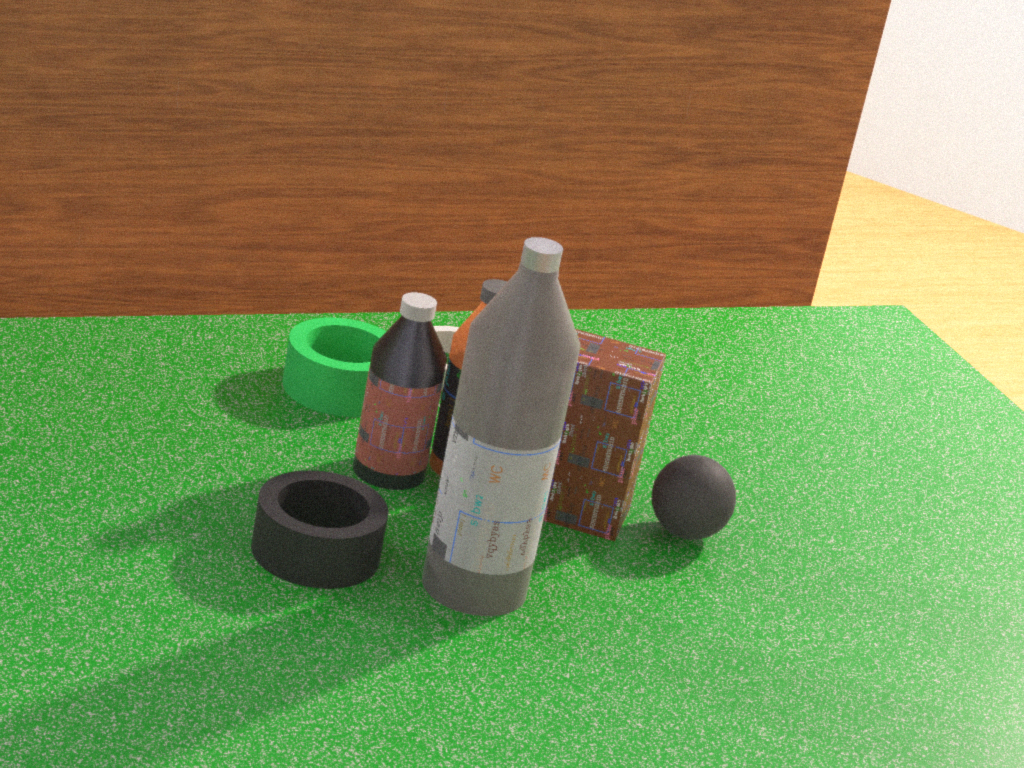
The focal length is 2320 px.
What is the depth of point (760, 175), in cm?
269.0
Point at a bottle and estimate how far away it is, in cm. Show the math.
Position in the image: (503, 441)
Edge pixels: (471, 614), (543, 238)
Size in pixels = sqrt((543 - 471)^2 + (614 - 238)^2) = 383 px
True size ≈ 31.8 cm
Distance from the camera = focal length * true size / size in pixels = 2320 * 31.8 / 383 = 192.6 cm
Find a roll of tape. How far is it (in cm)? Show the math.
Position in the image: (319, 529)
Edge pixels: (255, 519), (383, 540)
Size in pixels = sqrt((383 - 255)^2 + (540 - 519)^2) = 130 px
True size ≈ 10.5 cm
Distance from the camera = focal length * true size / size in pixels = 2320 * 10.5 / 130 = 187.4 cm
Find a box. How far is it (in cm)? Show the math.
Position in the image: (603, 435)
Edge pixels: (576, 530), (620, 341)
Size in pixels = sqrt((620 - 576)^2 + (530 - 341)^2) = 194 px
True size ≈ 17.0 cm
Distance from the camera = focal length * true size / size in pixels = 2320 * 17.0 / 194 = 203.3 cm
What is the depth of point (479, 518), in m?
1.84
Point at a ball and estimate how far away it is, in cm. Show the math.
Position in the image: (693, 497)
Edge pixels: (651, 497), (735, 497)
Size in pixels = 735 - 651 = 84 px
True size ≈ 7.3 cm
Distance from the camera = focal length * true size / size in pixels = 2320 * 7.3 / 84 = 201.6 cm
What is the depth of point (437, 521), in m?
1.87
